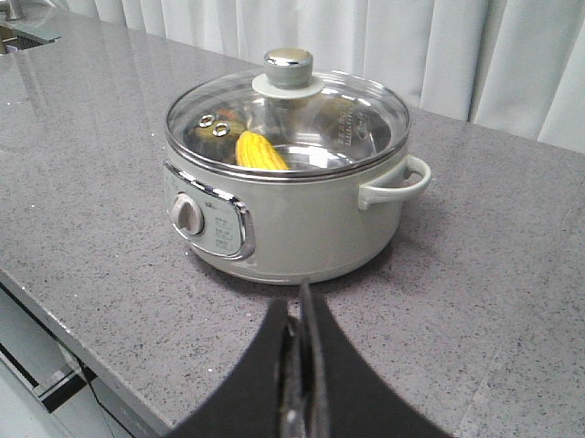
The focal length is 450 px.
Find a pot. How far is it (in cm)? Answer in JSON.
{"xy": [312, 221], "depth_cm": 37.3}
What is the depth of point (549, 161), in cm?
63.7
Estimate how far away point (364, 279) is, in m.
0.451
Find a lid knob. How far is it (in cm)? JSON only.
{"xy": [289, 64], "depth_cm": 39.9}
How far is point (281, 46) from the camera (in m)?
0.908
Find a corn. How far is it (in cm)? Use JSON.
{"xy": [254, 151], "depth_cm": 47.8}
